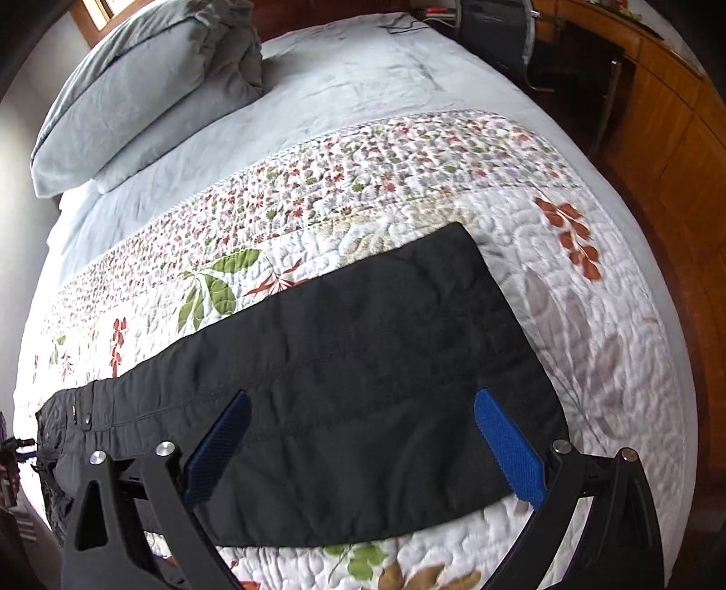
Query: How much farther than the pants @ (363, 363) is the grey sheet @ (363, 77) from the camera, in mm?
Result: 217 millimeters
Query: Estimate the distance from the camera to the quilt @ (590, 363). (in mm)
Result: 166 millimeters
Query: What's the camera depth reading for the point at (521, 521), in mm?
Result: 134 millimeters
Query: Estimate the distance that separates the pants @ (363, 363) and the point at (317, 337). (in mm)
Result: 41 millimeters
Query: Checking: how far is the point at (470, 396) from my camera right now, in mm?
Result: 165 millimeters
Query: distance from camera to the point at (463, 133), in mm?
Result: 291 millimeters
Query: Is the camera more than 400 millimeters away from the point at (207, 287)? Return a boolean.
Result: false
